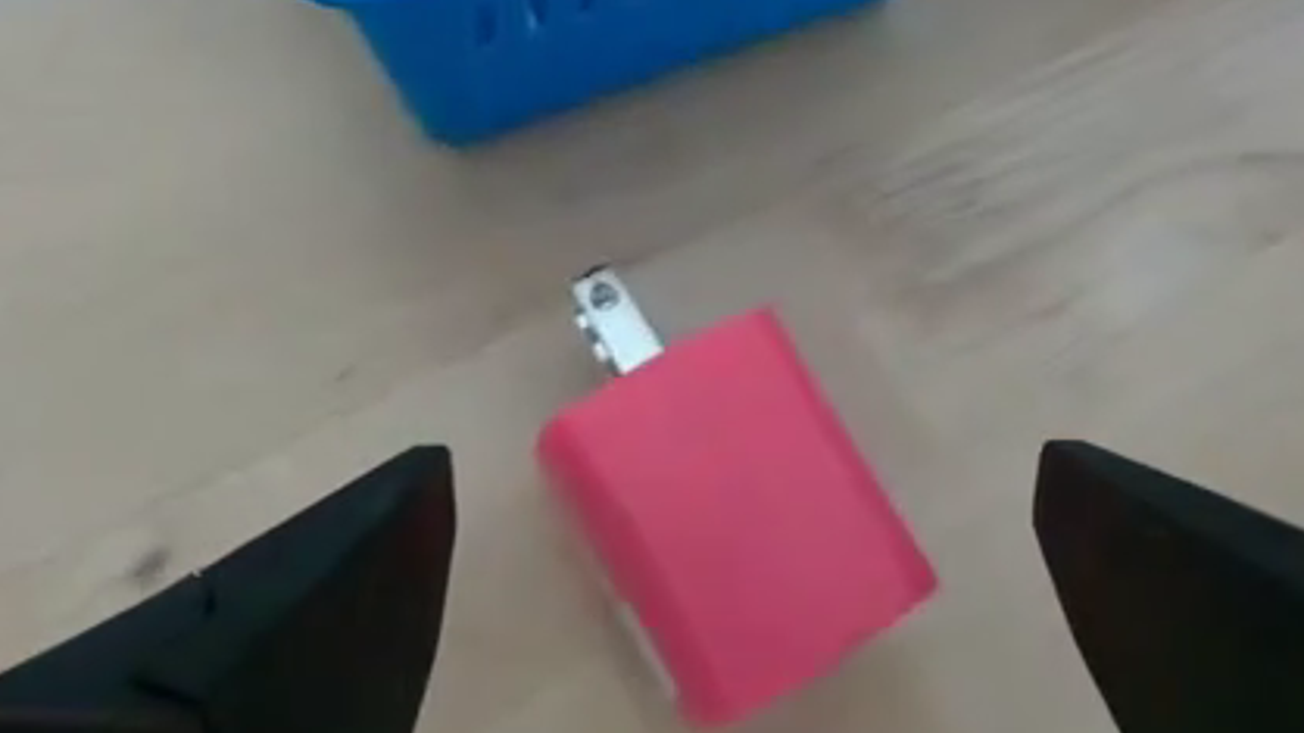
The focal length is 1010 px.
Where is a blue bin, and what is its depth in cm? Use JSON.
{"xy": [525, 14], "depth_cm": 13.0}
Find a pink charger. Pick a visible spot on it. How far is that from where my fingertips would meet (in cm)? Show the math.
Where the fingertips would meet: pixel (741, 478), depth ≈ 11.0 cm
Pink charger: pixel (768, 569), depth ≈ 10.7 cm
Ahead = object depth − fingertip depth = 10.7 − 11.0 = -0.3 cm
Right of the fingertips ≈ 0.3 cm
Down from the fingertips ≈ 0.9 cm
Distance = √(ahead² + right² + down²) = √((-0.3)² + 0.3² + 0.9²) = 1.0 cm
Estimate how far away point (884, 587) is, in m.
0.11
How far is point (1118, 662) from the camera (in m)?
0.09
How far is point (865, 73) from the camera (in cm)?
17.2
